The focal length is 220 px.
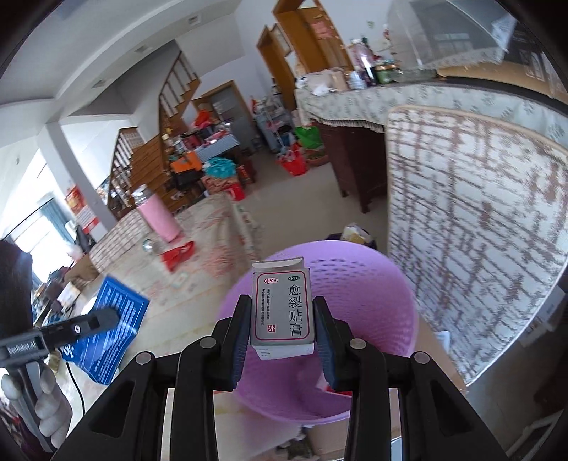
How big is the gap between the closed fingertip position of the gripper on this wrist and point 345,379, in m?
0.07

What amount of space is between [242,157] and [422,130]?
3039mm

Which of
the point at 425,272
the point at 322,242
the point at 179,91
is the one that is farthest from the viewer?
the point at 179,91

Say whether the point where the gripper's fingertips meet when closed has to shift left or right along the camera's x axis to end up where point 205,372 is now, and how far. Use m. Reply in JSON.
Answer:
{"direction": "left", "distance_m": 0.027}

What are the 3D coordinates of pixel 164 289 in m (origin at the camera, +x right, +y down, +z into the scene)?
(-0.239, 0.093, 0.398)

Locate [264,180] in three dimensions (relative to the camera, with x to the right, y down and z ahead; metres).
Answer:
(-0.228, -0.919, 3.010)

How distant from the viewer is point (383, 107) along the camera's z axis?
657 millimetres

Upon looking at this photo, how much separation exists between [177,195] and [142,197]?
3.00 metres

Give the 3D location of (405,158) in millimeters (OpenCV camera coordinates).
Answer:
(241, -166, 347)

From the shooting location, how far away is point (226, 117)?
14.109 feet

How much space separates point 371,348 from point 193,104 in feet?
16.00

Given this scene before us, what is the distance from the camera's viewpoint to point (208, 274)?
0.37m

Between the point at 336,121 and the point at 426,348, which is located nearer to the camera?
the point at 426,348

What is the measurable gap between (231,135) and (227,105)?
2301 mm

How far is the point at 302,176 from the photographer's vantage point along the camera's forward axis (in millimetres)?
2553

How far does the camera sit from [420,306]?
0.45 m

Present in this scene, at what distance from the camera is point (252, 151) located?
15.123 ft

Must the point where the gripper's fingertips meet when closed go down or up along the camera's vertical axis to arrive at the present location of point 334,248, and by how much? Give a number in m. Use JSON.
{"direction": "up", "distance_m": 0.032}

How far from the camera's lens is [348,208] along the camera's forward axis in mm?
1674

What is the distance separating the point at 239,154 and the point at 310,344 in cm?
314.6

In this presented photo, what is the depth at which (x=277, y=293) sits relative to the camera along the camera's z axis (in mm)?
121

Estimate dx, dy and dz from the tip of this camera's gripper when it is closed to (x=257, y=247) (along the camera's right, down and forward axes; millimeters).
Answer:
(-73, -28, 561)

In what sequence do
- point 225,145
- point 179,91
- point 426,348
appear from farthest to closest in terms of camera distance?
point 179,91 → point 225,145 → point 426,348

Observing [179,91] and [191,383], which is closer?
[191,383]

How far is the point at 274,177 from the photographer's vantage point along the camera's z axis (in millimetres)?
2947

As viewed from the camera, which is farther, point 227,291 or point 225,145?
point 225,145

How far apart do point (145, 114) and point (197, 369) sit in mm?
5933
